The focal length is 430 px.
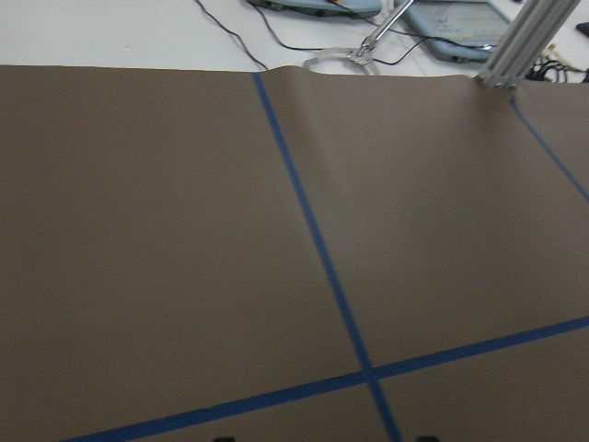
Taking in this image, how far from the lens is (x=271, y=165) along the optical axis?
18.37 inches

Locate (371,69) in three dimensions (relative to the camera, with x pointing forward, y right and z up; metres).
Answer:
(0.819, 0.146, 0.295)

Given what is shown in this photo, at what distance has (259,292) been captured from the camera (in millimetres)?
374

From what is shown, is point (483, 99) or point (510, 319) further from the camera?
point (483, 99)

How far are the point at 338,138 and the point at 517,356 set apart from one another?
0.981 feet

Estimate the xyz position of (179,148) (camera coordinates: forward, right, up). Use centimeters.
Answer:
(44.9, -12.1, 7.8)

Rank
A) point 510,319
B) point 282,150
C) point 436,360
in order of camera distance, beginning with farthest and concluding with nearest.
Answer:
point 282,150 → point 510,319 → point 436,360

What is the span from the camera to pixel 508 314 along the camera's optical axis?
421 millimetres

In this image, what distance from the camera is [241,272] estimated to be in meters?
0.38

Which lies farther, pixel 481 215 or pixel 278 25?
pixel 278 25

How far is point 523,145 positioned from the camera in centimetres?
60.0

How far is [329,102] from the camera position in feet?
1.82

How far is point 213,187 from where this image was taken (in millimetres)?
430

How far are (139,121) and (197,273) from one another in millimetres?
195

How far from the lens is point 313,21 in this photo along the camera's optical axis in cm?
86.9

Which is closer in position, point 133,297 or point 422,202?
point 133,297

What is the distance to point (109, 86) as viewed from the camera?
18.85 inches

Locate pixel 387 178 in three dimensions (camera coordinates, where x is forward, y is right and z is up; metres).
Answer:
(0.496, 0.108, 0.053)

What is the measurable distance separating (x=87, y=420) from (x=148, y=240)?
0.15m

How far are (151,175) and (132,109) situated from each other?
0.10 metres

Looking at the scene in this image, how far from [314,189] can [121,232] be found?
197 millimetres

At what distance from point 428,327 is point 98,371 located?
27.7 centimetres

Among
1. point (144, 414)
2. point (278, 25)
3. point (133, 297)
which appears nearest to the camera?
point (144, 414)
